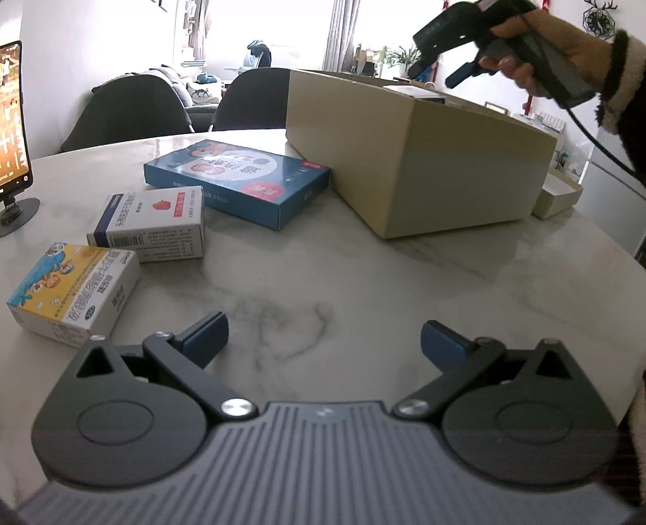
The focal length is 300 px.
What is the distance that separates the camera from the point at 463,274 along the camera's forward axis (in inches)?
8.82

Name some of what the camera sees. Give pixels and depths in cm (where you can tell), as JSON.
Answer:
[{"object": "marble table", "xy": [363, 275], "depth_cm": 20.9}, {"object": "phone", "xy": [12, 117]}, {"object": "beige box", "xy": [408, 161], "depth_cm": 20.3}, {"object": "blue box", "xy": [238, 181], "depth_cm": 25.2}]

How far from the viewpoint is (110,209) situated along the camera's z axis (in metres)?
0.182

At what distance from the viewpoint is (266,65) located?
11.931 ft

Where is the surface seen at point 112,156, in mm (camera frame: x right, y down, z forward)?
(-317, -142, 350)

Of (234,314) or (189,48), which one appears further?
(189,48)

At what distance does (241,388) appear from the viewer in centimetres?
12.9

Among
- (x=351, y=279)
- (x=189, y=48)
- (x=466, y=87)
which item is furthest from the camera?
(x=189, y=48)

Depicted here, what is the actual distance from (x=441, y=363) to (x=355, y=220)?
174mm

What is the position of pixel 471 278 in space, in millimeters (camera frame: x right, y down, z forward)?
(117, 22, 221)

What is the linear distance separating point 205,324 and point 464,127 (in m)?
0.218

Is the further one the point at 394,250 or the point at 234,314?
the point at 394,250

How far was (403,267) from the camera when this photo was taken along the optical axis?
22.2 cm

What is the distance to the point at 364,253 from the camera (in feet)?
0.757

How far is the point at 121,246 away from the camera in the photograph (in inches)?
6.72

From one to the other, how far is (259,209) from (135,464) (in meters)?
0.212

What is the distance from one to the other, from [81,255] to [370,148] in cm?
22.8

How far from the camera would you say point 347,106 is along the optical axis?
0.253 meters
